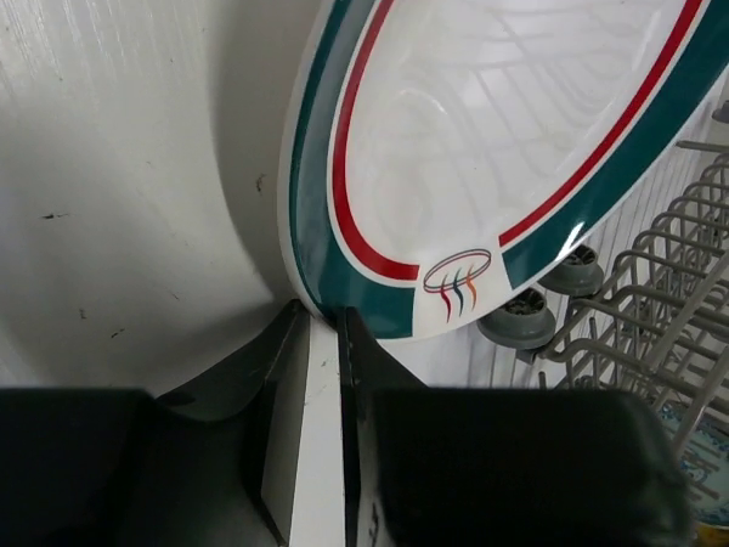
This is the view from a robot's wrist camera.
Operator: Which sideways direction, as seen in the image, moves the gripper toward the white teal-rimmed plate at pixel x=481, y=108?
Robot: Right
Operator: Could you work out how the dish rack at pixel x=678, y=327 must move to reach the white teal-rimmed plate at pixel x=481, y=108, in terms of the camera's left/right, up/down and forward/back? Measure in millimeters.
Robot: Left 95 millimetres, up 83 millimetres, back 33 millimetres
